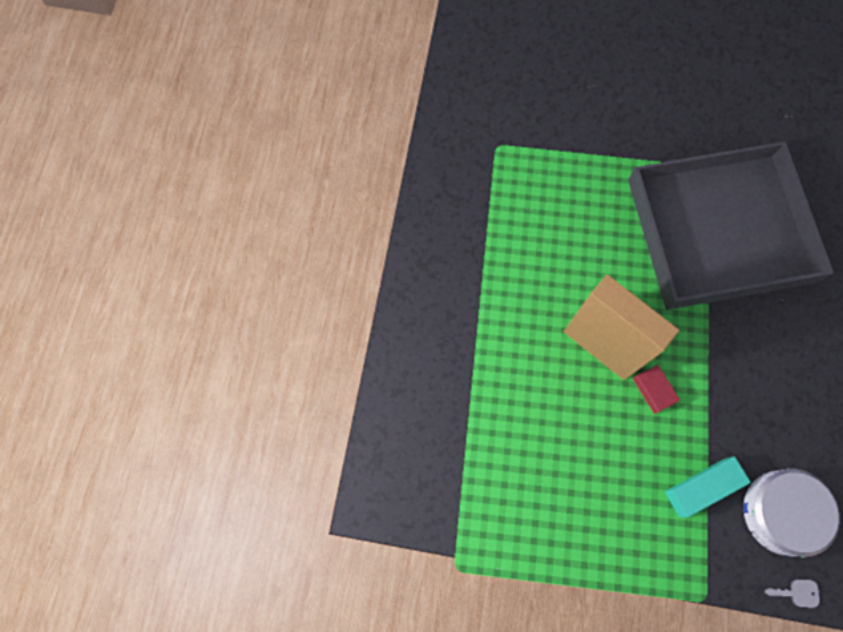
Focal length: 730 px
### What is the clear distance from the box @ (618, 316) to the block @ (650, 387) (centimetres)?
0.6

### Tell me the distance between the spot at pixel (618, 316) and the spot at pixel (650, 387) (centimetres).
14.3

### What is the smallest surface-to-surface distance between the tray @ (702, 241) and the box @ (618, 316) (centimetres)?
7.0

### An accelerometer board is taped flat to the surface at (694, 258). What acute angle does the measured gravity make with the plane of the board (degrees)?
90

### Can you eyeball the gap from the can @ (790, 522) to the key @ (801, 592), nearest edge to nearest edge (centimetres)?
2.3

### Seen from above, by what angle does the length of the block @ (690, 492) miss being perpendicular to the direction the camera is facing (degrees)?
27

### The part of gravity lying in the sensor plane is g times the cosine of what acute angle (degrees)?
74

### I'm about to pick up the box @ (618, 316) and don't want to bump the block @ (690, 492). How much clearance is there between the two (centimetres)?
12.2

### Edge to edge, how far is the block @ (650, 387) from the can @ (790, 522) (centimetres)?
11.1

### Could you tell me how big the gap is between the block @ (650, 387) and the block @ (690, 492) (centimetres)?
7.4

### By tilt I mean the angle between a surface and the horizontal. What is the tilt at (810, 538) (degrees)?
0

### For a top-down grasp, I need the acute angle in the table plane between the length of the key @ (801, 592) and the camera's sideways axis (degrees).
3

